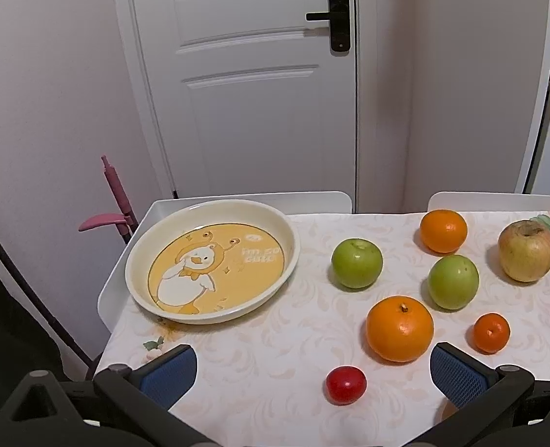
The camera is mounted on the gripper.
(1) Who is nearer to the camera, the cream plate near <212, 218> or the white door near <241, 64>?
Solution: the cream plate
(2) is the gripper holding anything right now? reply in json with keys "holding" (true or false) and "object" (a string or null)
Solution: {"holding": false, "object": null}
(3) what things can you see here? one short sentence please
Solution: there's a cream plate with a cartoon bear, several green, orange and red round fruits, a pale table, a white door with a black handle and a pink thing on the left.
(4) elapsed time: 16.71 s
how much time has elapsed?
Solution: 16.71 s
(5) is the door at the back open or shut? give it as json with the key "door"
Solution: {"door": "shut"}
